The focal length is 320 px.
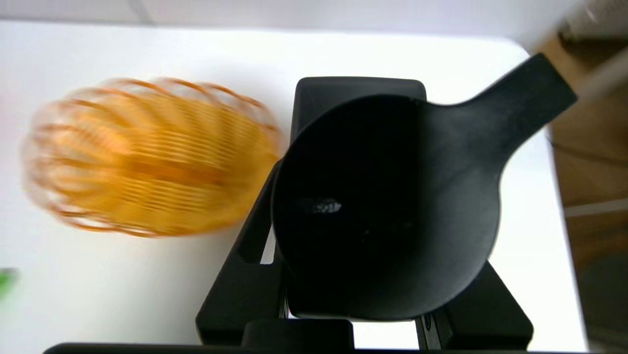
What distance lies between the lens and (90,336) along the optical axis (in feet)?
0.823

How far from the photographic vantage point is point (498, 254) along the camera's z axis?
0.282 m

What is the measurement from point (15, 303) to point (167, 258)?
0.122 metres

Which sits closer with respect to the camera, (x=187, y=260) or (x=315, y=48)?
(x=187, y=260)

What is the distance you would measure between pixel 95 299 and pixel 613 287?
1.545 meters

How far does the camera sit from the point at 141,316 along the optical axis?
256mm

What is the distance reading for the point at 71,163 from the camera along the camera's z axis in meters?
0.241

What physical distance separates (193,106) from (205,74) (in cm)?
6.9

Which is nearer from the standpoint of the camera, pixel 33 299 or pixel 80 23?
pixel 33 299

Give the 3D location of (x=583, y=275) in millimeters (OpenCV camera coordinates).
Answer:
(962, 348, 1138)

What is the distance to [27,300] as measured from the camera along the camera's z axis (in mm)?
256

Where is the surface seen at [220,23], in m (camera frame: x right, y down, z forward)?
(-0.096, -0.154, 0.314)

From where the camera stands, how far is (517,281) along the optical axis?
0.906 ft

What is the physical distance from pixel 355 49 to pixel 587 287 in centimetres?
133.3

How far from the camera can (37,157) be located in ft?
0.939

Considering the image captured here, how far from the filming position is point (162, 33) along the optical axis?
31.9cm

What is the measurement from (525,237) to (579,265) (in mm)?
1182

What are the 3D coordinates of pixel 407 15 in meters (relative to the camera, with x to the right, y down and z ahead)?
(0.088, -0.159, 0.307)

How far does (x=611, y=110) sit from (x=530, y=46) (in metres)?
1.387

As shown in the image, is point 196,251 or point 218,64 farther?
point 218,64

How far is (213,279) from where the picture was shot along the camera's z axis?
0.876 feet
